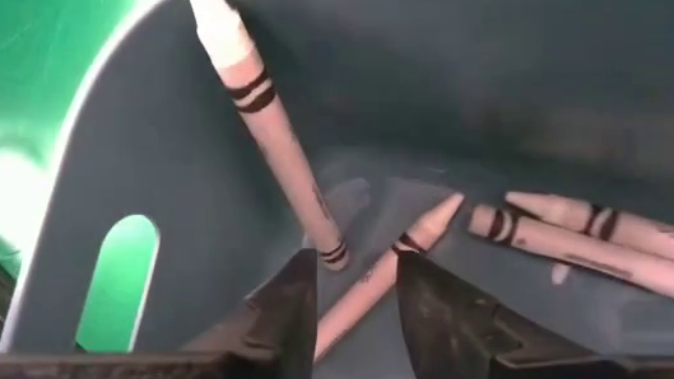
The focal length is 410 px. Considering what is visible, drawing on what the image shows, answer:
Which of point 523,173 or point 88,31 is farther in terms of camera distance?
point 88,31

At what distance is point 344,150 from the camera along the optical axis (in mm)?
129

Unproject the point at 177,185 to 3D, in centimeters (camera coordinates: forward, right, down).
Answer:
(10.0, -3.9, -0.1)

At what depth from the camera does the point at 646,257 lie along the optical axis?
0.103 m

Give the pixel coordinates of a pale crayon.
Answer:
[358, 296]

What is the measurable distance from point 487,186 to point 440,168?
0.014 m

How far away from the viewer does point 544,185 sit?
0.381ft

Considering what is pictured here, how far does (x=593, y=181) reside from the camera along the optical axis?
0.111 m

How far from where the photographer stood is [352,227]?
0.131m

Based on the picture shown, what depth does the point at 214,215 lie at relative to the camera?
0.113 metres

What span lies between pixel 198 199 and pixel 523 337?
0.264ft

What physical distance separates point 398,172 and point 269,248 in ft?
0.160

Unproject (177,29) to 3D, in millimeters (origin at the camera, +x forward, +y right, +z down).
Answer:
(80, -31, -31)

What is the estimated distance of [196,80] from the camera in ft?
0.293

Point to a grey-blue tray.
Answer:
(203,192)

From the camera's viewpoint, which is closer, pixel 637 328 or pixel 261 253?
pixel 637 328

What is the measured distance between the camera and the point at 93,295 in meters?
0.169
